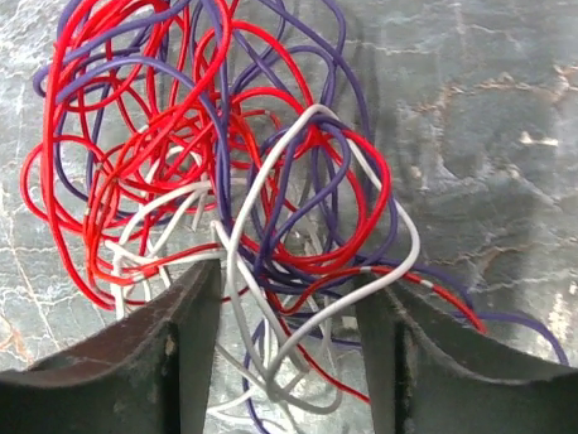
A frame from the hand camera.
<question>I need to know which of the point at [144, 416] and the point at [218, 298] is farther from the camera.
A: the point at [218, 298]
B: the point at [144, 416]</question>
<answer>A</answer>
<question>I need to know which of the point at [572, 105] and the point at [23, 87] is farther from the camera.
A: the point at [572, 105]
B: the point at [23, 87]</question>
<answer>B</answer>
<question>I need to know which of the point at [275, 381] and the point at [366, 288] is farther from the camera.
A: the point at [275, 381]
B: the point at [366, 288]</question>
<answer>A</answer>
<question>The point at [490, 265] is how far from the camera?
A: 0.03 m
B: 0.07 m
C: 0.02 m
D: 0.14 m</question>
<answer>D</answer>
